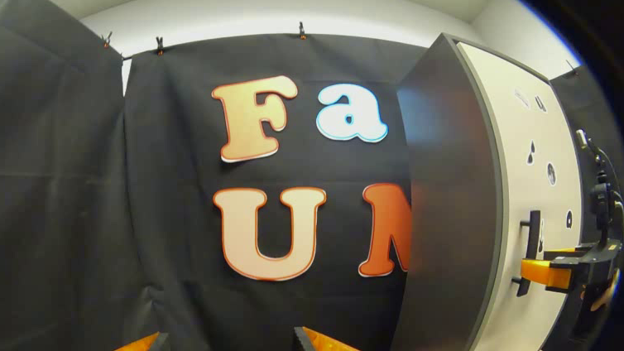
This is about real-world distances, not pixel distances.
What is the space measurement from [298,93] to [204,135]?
0.351 meters

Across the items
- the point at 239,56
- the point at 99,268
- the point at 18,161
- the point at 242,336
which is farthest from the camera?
the point at 239,56

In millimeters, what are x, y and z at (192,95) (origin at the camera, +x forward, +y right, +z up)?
(819, -389, 331)

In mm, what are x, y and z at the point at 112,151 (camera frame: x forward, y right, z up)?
(644, -598, 112)

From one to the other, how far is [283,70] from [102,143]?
25.86 inches

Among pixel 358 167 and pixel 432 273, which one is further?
pixel 358 167

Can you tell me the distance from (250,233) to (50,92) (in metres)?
0.740

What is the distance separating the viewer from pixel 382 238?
0.782 metres

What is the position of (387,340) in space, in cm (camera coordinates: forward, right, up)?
(73.8, 32.0, -61.4)

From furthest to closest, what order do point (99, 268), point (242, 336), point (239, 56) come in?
1. point (239, 56)
2. point (242, 336)
3. point (99, 268)

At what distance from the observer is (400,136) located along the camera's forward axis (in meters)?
0.844

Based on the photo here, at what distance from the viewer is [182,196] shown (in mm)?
788

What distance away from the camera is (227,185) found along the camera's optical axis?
0.795 meters

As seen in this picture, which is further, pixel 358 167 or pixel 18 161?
pixel 358 167

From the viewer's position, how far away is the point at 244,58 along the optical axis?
0.877 meters

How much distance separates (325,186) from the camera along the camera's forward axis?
2.646ft

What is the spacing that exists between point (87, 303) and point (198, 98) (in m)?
0.799

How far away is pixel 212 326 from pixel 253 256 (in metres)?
0.351

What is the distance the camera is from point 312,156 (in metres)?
0.820

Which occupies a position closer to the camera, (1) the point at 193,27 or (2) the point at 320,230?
(2) the point at 320,230

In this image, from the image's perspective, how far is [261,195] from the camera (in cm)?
79.2

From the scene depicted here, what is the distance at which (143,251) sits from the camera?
675 mm

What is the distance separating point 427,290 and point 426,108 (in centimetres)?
45.0
